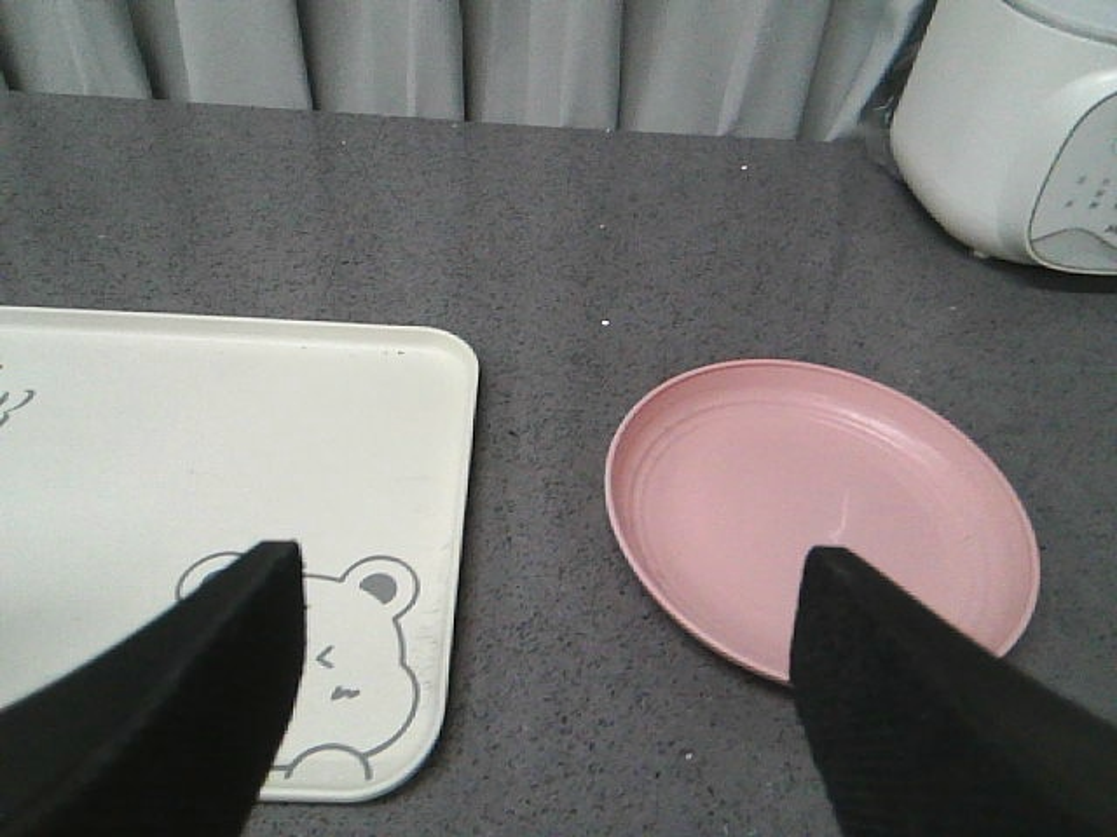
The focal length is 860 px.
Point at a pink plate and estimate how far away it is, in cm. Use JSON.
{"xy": [746, 462], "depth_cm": 44.7}
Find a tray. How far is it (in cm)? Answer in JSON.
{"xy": [168, 443], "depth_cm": 43.9}
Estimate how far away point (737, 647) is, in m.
0.365
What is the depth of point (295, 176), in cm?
64.5
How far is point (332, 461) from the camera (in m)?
0.435
